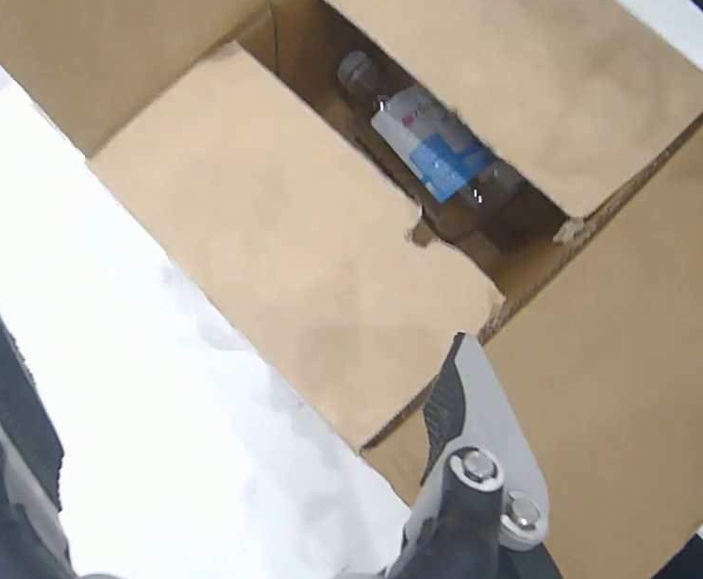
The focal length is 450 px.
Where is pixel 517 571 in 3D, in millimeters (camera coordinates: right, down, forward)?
(30, 51, 85)

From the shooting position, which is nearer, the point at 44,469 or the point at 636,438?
the point at 44,469

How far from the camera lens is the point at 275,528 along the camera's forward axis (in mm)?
367

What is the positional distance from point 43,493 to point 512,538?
0.298 ft

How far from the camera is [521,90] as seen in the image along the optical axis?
0.298 m

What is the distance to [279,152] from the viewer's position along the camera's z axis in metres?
0.268

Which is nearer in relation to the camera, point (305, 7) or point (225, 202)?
point (225, 202)

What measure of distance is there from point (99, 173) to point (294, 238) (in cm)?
12.5

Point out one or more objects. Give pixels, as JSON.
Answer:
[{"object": "clear bottle", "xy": [431, 147]}]

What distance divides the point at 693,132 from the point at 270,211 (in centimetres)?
24.8

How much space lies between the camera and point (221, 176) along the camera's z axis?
25.9cm

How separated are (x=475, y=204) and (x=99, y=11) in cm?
29.9

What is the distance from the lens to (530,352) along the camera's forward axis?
0.255 meters

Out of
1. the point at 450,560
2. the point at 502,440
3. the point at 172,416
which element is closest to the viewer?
the point at 450,560

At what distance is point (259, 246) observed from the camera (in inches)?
10.05

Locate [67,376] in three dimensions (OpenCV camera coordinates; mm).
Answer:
(-257, 80, 364)

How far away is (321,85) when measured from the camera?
424mm

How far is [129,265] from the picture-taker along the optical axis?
0.394m
